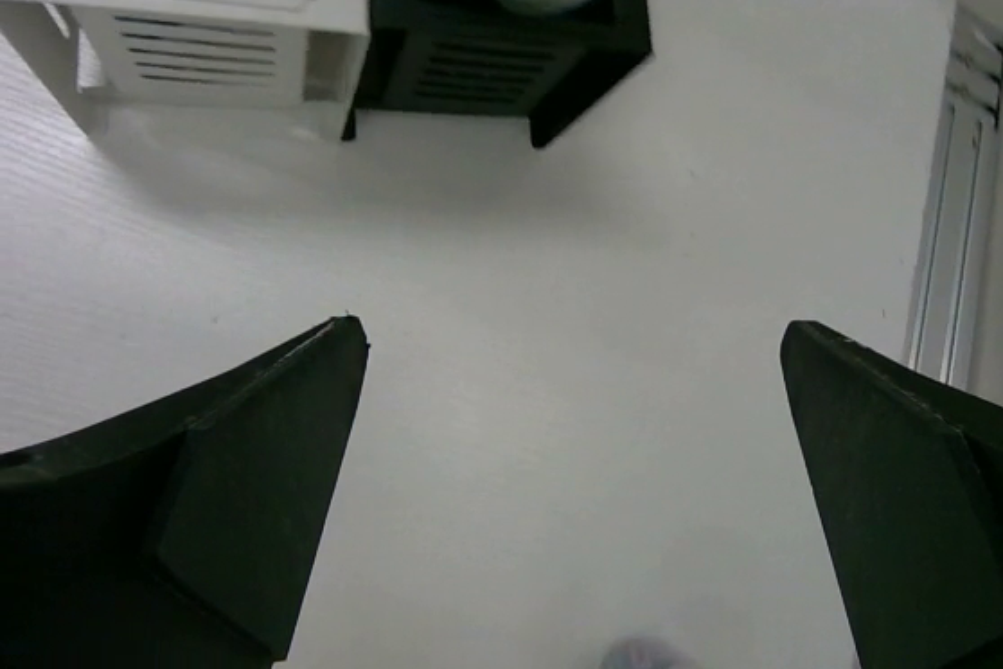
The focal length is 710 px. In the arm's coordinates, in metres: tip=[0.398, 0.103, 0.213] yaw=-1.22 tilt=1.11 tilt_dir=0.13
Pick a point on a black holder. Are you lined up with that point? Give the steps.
Black holder: at (450, 53)
Where the gripper would land, going straight down: (405, 363)
Gap right in the image ≈ -0.003 m
Gap up in the image ≈ 0.117 m
Image right, in the arm's axes = (cos(yaw), sin(yaw)) = (cos(-1.22), sin(-1.22)) = (0.344, -0.939)
Image up, in the arm's axes = (-sin(yaw), cos(yaw)) = (0.939, 0.344)
Move = gap right * image right + gap up * image up = -0.003 * (0.344, -0.939) + 0.117 * (0.939, 0.344) = (0.109, 0.043) m
Target = tip + move = (0.398, 0.103) + (0.109, 0.043) = (0.507, 0.146) m
Length of the move = sqrt(0.109^2 + 0.043^2) = 0.117 m
Lined up (within 0.02 m)? 0.117 >= 0.02, so no
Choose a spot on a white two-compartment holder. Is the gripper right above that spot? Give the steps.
White two-compartment holder: at (173, 40)
Where the gripper would land, going straight down: (405, 363)
Gap right in the image ≈ -0.101 m
Gap up in the image ≈ 0.111 m
Image right, in the arm's axes = (cos(yaw), sin(yaw)) = (cos(-1.22), sin(-1.22)) = (0.344, -0.939)
Image up, in the arm's axes = (-sin(yaw), cos(yaw)) = (0.939, 0.344)
Move = gap right * image right + gap up * image up = -0.101 * (0.344, -0.939) + 0.111 * (0.939, 0.344) = (0.069, 0.133) m
Target = tip + move = (0.398, 0.103) + (0.069, 0.133) = (0.467, 0.236) m
Length of the move = sqrt(0.069^2 + 0.133^2) = 0.150 m
Lined up (within 0.02 m)? 0.150 >= 0.02, so no
